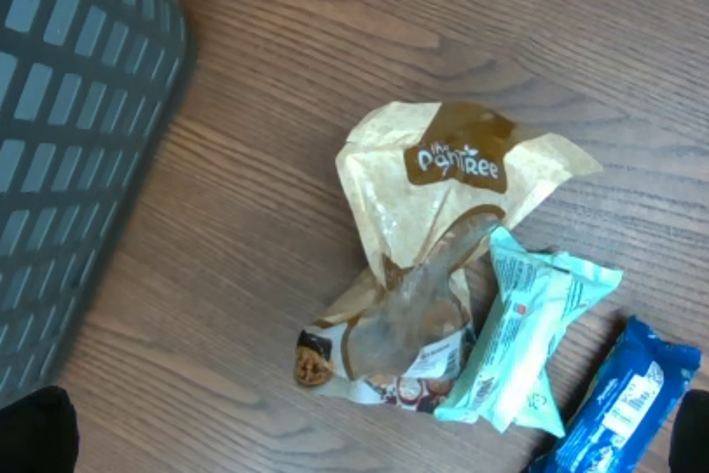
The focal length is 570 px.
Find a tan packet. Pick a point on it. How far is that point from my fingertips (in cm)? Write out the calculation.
Where the fingertips would meet: at (361, 424), depth: about 9.5 cm
Tan packet: at (447, 173), depth: about 31.2 cm
Ahead = object depth - fingertip depth = 31.2 - 9.5 = 21.7 cm
Right of the fingertips: about 4.5 cm
Down from the fingertips: about -6.1 cm
Straight-line distance = sqrt(ahead^2 + right^2 + down^2) = sqrt(21.7^2 + 4.5^2 + (-6.1)^2) = 23.0 cm
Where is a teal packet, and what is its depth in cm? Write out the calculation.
Location: (552, 283)
Opposite edges: (494, 426), (556, 253)
Size in the image = sqrt((556 - 494)^2 + (426 - 253)^2) = 184 px
Real size: about 11.1 cm
Distance = focal length * real size / size in the image = 570 * 11.1 / 184 = 34.4 cm
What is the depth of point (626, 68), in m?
0.36
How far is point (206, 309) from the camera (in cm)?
41.5
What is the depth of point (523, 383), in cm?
32.7
